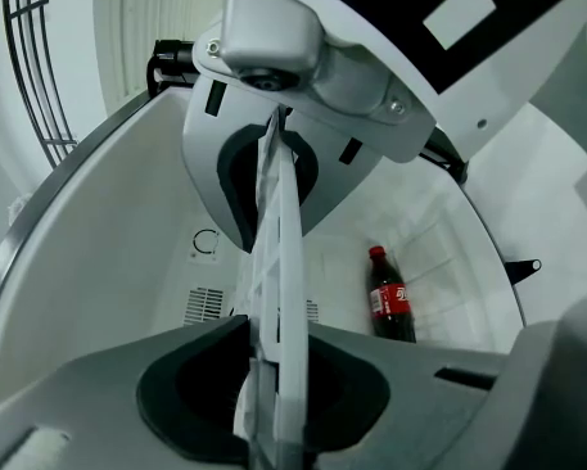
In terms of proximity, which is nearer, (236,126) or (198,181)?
(236,126)

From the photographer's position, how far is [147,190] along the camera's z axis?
0.478ft

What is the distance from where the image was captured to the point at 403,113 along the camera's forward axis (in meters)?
0.068

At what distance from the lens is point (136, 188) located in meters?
0.128

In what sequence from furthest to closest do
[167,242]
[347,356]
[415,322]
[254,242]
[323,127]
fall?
[415,322], [167,242], [254,242], [323,127], [347,356]

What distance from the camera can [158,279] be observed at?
201 millimetres

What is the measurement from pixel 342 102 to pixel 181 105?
190 mm

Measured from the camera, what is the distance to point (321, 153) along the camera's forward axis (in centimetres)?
9.1

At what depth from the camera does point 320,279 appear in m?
0.325

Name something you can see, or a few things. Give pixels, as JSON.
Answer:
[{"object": "shelf", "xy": [275, 226]}]

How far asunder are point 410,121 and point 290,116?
5.2cm

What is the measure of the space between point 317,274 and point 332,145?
0.265 m

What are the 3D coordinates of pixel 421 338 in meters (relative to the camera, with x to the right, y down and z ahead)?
(0.196, 0.153, 0.254)

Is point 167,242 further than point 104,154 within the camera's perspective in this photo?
Yes

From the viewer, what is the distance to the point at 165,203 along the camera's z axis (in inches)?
7.48

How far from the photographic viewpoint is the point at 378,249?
35.1cm

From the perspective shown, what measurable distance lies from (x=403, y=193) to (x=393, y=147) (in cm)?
25.0

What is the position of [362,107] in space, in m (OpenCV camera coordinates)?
(0.028, -0.047, 0.064)
